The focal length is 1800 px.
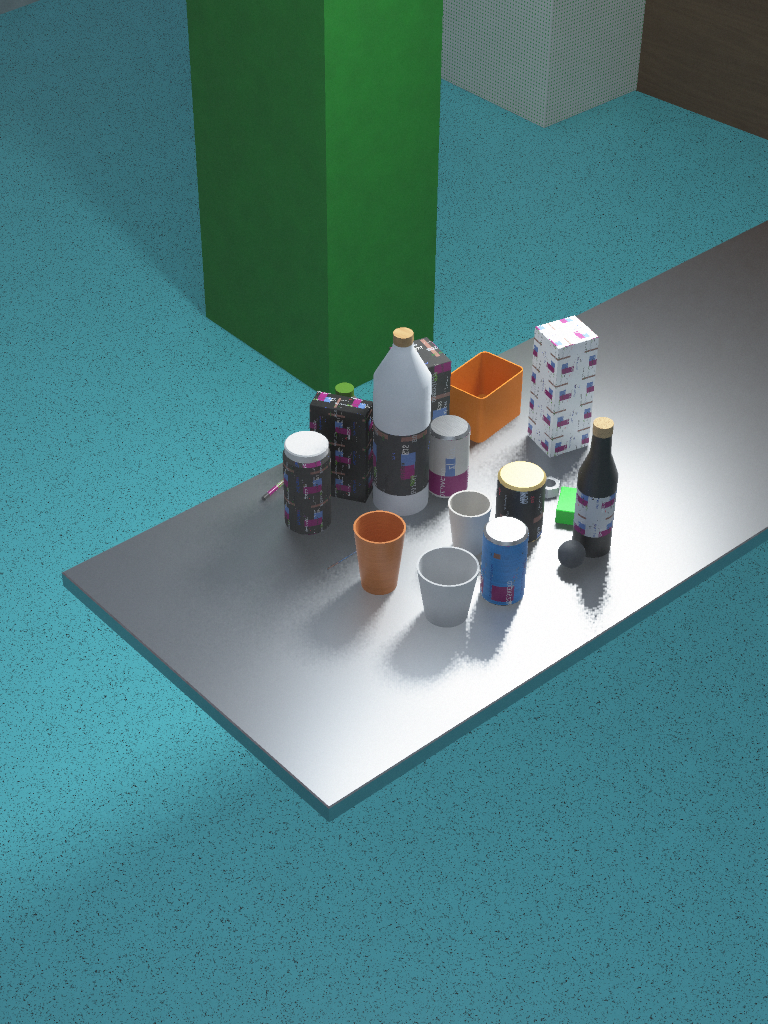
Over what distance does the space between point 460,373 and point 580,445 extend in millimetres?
233

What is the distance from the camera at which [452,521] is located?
270.6cm

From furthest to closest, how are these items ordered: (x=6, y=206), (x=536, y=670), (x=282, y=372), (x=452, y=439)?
(x=6, y=206)
(x=282, y=372)
(x=452, y=439)
(x=536, y=670)

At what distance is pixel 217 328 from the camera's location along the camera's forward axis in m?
4.600

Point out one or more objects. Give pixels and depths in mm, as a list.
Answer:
- can [448, 455]: 2793 mm
- box [346, 442]: 2778 mm

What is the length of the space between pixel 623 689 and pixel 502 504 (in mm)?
964

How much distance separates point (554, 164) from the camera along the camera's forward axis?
5.320 metres

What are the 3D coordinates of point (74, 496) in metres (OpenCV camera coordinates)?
(-0.697, -0.035, 4.046)

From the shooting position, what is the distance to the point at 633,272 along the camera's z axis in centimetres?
483.5

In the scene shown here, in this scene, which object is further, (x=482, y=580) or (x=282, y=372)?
(x=282, y=372)

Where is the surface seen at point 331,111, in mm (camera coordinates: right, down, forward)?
(-114, -867, 3888)

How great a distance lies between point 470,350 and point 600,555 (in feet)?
6.084

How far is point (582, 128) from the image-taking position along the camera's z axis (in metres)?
5.507

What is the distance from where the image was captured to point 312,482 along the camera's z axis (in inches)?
106.64

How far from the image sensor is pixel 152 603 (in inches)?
104.29

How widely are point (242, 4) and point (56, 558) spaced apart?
1.280 meters

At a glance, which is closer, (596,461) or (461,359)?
(596,461)

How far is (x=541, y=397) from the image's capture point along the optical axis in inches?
114.39
